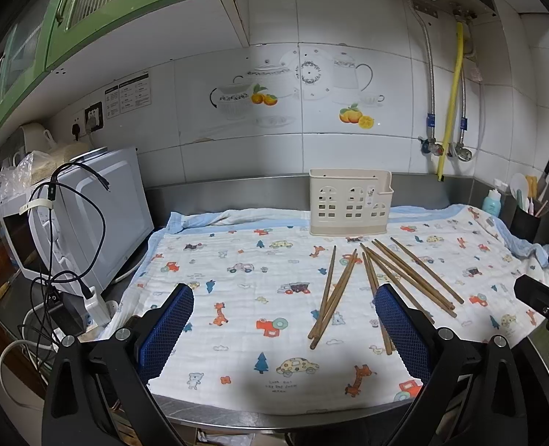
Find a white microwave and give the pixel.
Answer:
(88, 219)

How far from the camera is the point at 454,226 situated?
1.623 feet

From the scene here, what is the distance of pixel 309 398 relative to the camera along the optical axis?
0.198m

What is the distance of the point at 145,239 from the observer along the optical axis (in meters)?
0.548

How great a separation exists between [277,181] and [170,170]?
0.310 meters

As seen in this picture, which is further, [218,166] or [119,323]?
[218,166]

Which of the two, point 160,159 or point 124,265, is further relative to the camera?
point 160,159

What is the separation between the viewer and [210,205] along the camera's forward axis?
1.990ft

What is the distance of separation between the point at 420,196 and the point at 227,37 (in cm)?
69.1

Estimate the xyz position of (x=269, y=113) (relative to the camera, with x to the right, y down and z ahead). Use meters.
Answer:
(-0.016, -0.279, 0.526)

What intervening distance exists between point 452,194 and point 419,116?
11.58 inches

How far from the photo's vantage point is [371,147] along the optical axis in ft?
1.848

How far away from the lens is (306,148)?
0.569 meters

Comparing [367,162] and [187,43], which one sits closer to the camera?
[187,43]

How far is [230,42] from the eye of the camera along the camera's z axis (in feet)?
1.282

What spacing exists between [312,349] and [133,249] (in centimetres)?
46.2

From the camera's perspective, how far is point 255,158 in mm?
581

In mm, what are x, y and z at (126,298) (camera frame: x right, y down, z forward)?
(-258, 130, 313)
